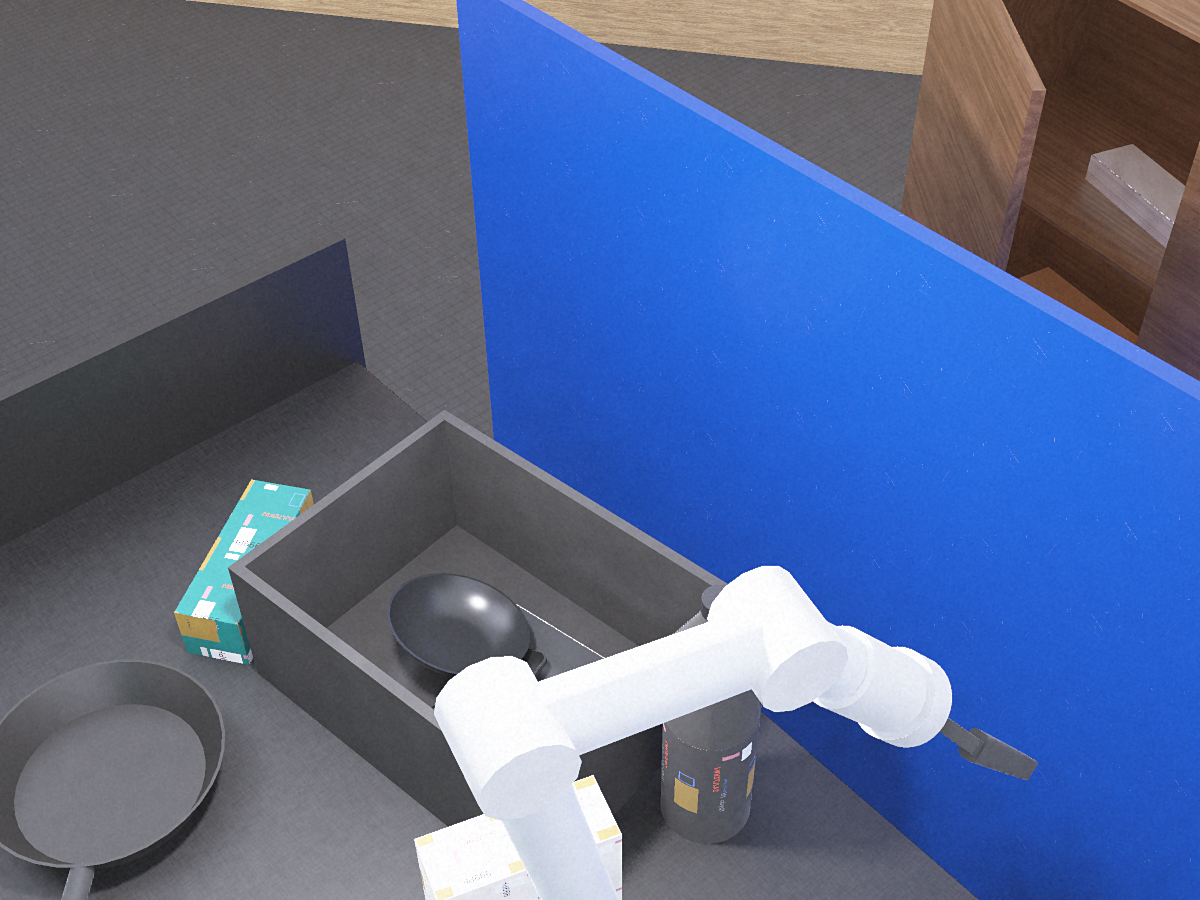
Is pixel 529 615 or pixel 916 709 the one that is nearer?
pixel 916 709

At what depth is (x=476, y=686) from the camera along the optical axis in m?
0.826

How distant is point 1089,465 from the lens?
1299 mm

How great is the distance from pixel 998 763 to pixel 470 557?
0.778m

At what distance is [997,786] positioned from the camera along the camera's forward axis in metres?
1.642

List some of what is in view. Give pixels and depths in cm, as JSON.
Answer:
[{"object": "bowl", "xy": [455, 622], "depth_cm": 156.6}]

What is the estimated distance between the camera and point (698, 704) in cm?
87.9

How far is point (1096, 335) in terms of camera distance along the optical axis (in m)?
1.232

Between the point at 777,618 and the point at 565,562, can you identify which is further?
the point at 565,562

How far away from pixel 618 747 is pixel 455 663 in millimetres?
234

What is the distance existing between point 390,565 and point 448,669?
0.182 meters

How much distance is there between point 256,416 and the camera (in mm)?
1850

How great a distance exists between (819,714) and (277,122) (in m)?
2.513

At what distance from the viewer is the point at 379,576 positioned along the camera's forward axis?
1632 millimetres

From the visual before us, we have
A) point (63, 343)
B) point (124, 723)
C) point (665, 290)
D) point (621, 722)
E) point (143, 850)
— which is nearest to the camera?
point (621, 722)

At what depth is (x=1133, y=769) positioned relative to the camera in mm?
1448

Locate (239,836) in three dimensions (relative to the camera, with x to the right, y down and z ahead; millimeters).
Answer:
(-349, 374, 1418)

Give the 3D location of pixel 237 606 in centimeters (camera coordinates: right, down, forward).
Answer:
(-38.0, 16.4, 153.7)
